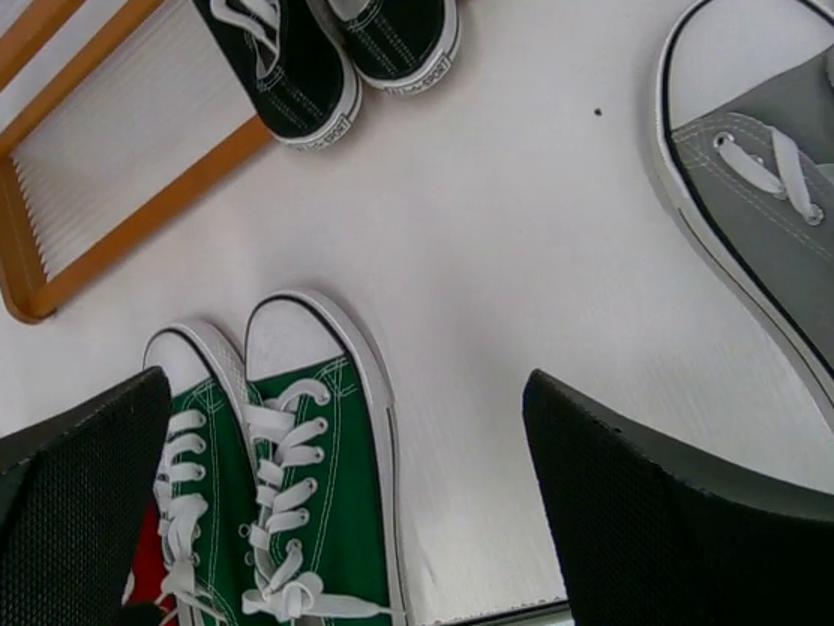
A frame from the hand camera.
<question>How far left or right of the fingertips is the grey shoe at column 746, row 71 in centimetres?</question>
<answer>right by 17.3 cm</answer>
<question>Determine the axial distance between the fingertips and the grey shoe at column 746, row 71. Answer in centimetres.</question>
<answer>~16.6 cm</answer>
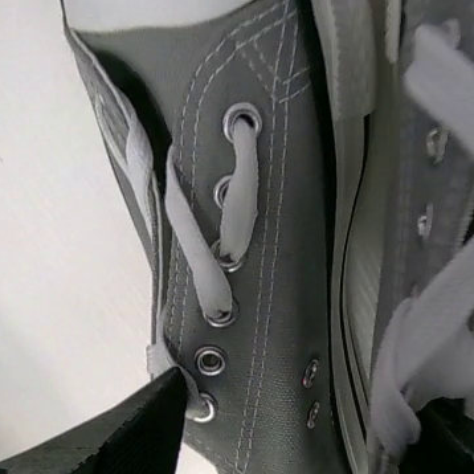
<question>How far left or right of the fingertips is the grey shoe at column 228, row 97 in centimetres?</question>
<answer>left by 1.2 cm</answer>
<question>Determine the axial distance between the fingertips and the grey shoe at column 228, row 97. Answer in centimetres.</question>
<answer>~2.9 cm</answer>
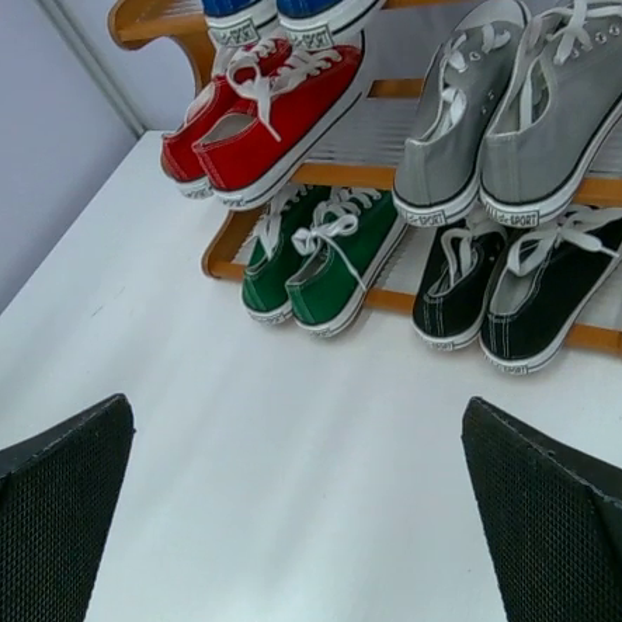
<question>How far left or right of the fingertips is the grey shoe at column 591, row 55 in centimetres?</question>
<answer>right by 20.0 cm</answer>
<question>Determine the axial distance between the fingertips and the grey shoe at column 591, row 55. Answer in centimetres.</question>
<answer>~31.0 cm</answer>
